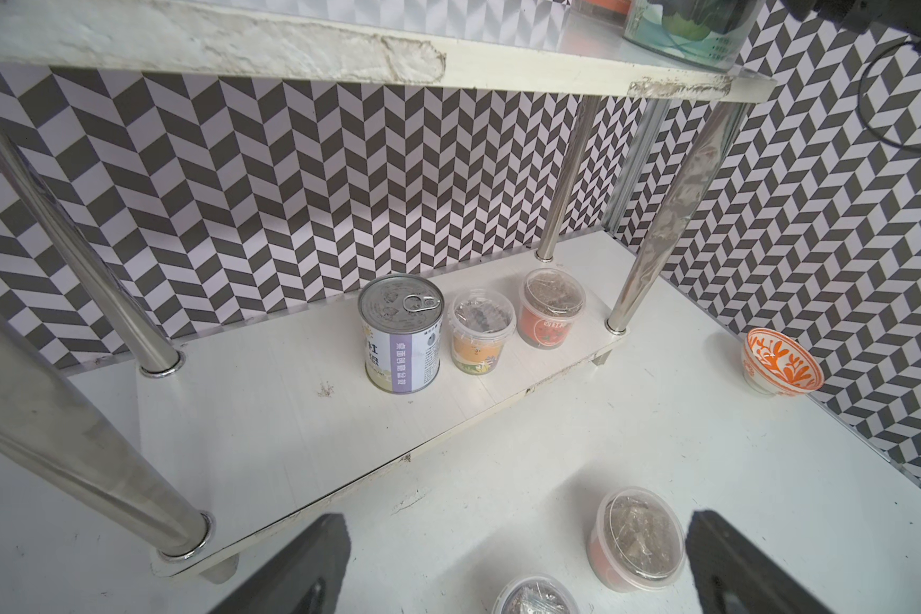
the can located at (401, 303) breadth = 6.4cm
the orange-patterned dish located at (769, 371) distance from lens = 50.6cm
